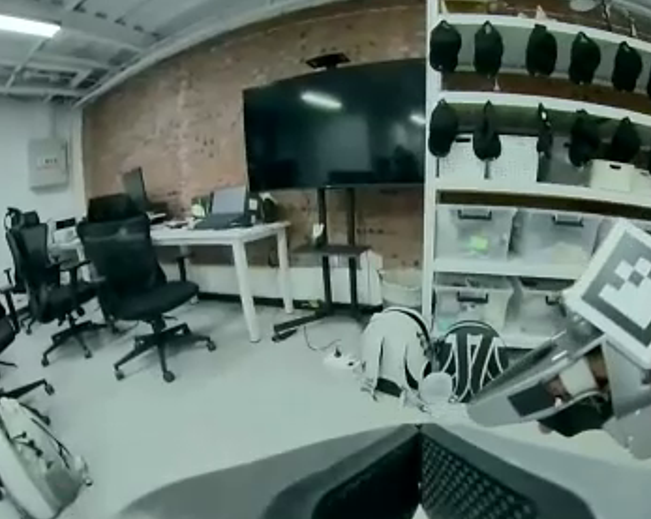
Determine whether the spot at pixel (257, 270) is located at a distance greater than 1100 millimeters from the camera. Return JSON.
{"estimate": true}
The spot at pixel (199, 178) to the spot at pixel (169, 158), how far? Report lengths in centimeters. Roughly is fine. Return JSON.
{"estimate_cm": 48}
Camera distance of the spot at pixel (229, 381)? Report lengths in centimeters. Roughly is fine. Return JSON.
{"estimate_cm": 153}
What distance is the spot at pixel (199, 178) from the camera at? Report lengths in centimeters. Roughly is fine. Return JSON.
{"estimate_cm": 265}
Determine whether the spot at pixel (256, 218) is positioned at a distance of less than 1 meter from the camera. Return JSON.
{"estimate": false}
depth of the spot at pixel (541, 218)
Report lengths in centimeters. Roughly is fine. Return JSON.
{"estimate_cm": 110}
